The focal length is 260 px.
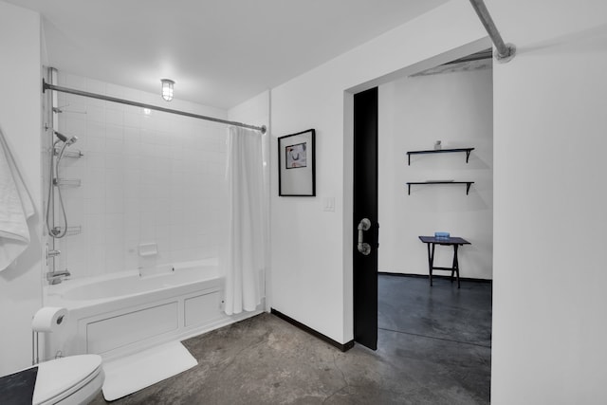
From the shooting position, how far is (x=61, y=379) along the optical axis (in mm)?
1213

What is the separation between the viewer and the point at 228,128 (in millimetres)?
2619

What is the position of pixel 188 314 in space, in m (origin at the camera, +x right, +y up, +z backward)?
(-1.09, -1.06, -2.44)

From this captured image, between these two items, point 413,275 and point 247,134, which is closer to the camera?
point 247,134

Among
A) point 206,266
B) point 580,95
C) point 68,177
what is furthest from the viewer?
point 206,266

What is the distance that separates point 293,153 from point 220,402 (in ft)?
6.62

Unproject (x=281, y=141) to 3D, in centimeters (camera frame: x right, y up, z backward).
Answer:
(-23, 64, -272)

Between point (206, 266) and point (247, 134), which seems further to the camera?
point (206, 266)

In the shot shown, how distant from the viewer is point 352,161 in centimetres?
219

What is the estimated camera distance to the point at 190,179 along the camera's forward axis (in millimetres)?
3285

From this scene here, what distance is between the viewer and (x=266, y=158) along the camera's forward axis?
9.66 feet

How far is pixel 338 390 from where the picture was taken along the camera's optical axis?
1714 millimetres

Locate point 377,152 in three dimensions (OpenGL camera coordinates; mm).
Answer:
(620, 424, -2178)

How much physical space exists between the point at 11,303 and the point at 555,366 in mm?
2885

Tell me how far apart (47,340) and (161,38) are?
2.23m

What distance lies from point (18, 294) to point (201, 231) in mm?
1881

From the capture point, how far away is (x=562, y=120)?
3.72ft

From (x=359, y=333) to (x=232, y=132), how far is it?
2.22 m

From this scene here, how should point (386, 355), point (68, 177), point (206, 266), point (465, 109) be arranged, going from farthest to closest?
point (465, 109), point (206, 266), point (68, 177), point (386, 355)

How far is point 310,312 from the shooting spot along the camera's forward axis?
2.42 m

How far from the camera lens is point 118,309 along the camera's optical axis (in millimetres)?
2072

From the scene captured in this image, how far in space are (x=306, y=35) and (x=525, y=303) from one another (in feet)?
6.88

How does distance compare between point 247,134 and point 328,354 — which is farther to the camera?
point 247,134
